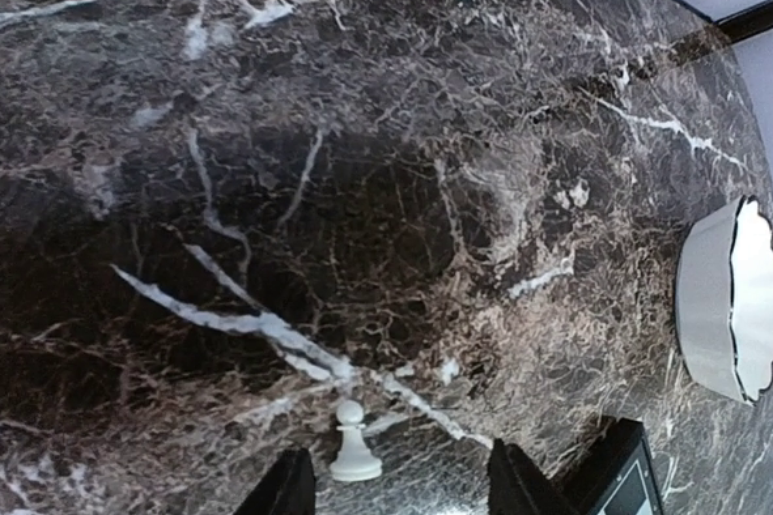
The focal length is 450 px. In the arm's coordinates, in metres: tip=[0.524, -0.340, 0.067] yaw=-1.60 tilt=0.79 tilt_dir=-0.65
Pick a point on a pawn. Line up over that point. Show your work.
Pawn: pixel (355, 464)
Going straight down, the gripper lands at: (330, 428)
Error right in the picture ≈ 0.005 m
Error up in the picture ≈ -0.012 m
Picture right, in the arm's axes = (cos(yaw), sin(yaw)) = (cos(-1.60), sin(-1.60)) = (-0.029, -1.000)
Picture up, in the arm's axes = (-sin(yaw), cos(yaw)) = (1.000, -0.029)
Move = error right × picture right + error up × picture up = 0.005 × (-0.029, -1.000) + (-0.012) × (1.000, -0.029) = (-0.012, -0.005) m
Goal = tip + move = (0.524, -0.340) + (-0.012, -0.005) = (0.512, -0.345) m
Distance to move = √((-0.012)² + (-0.005)²) = 0.013 m
Already lined up (within 0.02 m)? 0.013 < 0.02, so yes
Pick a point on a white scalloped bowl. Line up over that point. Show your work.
White scalloped bowl: pixel (730, 306)
Going straight down, the gripper lands at: (330, 428)
Error right in the picture ≈ 0.206 m
Error up in the picture ≈ 0.029 m
Picture right, in the arm's axes = (cos(yaw), sin(yaw)) = (cos(-1.60), sin(-1.60)) = (-0.029, -1.000)
Picture up, in the arm's axes = (-sin(yaw), cos(yaw)) = (1.000, -0.029)
Move = error right × picture right + error up × picture up = 0.206 × (-0.029, -1.000) + 0.029 × (1.000, -0.029) = (0.023, -0.207) m
Goal = tip + move = (0.524, -0.340) + (0.023, -0.207) = (0.547, -0.547) m
Distance to move = √(0.023² + (-0.207)²) = 0.208 m
Already lined up (within 0.02 m)? 0.208 ≥ 0.02, so no
